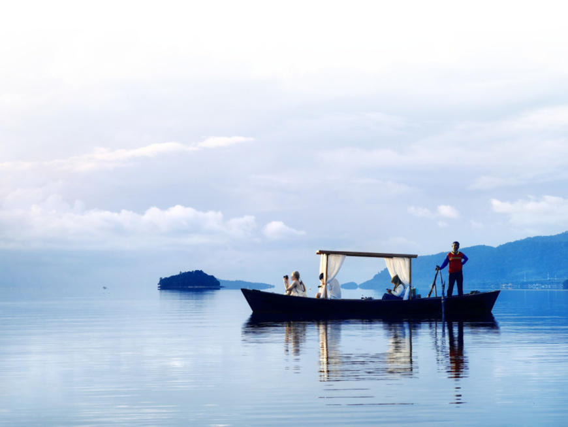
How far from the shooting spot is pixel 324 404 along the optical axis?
1170cm

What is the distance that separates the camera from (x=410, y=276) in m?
33.8

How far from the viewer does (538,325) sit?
1237 inches

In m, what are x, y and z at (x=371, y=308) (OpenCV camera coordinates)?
(4.36, 4.70, 33.44)

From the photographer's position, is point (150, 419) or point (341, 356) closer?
point (150, 419)

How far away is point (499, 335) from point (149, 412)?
16918mm

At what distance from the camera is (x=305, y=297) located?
34.0m

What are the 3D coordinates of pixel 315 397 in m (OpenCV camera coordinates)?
(0.58, 3.35, 12.27)

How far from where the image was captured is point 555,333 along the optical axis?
1049 inches

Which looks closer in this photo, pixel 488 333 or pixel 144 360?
pixel 144 360

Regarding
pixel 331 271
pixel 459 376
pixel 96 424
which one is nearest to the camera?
pixel 96 424

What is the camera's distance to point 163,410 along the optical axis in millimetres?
11562

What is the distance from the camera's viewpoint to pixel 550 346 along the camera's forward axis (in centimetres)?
2073

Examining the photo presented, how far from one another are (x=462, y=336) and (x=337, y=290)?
1149 centimetres

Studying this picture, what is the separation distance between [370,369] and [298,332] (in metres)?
10.5

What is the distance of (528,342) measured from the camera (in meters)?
22.0

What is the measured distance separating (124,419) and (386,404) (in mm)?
4390

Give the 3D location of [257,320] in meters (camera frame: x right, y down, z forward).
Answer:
(-1.37, 5.54, 34.88)

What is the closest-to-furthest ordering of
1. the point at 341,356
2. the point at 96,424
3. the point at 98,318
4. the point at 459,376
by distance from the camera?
the point at 96,424 → the point at 459,376 → the point at 341,356 → the point at 98,318

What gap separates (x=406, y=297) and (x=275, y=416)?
24266 millimetres

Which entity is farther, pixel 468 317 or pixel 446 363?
pixel 468 317

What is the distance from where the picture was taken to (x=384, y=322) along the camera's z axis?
3131 cm

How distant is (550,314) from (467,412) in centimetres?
3735
